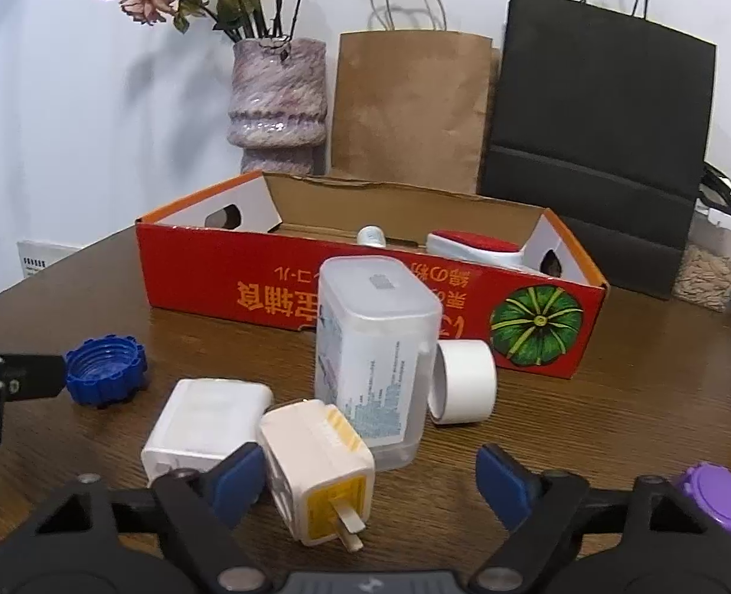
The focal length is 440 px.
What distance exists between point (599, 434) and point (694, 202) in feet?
1.14

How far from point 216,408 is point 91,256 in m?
0.35

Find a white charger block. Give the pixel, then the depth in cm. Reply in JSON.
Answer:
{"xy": [206, 423], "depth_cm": 17.3}

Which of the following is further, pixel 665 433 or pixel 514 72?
pixel 514 72

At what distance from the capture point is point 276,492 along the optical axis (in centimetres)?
15.5

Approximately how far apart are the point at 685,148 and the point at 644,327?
0.22 meters

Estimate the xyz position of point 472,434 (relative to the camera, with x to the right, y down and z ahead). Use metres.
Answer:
(0.056, 0.072, 0.219)

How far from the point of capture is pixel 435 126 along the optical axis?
503mm

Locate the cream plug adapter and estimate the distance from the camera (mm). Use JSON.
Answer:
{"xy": [320, 479], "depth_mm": 138}

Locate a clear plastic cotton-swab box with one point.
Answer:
(375, 358)

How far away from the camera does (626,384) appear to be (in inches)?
10.79

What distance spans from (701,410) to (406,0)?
0.59 meters

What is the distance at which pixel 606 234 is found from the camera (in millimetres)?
443

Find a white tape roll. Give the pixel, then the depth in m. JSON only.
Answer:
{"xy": [463, 381], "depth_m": 0.204}

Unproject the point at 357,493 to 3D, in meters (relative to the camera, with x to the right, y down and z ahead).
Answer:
(-0.003, 0.071, 0.147)

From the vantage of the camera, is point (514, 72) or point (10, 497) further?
point (514, 72)

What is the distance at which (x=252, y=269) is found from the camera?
11.21 inches

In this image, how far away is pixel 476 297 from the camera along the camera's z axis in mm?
259

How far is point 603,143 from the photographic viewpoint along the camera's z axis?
41.4 cm

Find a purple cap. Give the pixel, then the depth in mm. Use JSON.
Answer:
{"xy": [717, 499], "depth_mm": 150}

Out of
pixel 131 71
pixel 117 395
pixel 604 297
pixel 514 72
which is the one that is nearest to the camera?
pixel 117 395

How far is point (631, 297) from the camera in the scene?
1.411ft
